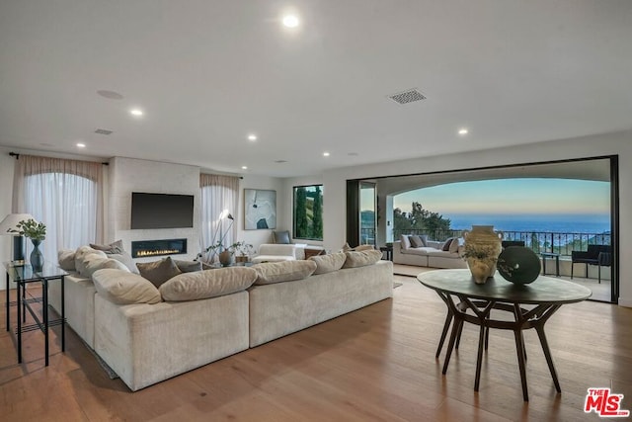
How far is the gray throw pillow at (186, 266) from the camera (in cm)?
310.2
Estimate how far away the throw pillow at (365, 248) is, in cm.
492.6
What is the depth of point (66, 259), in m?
3.810
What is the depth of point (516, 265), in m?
2.468
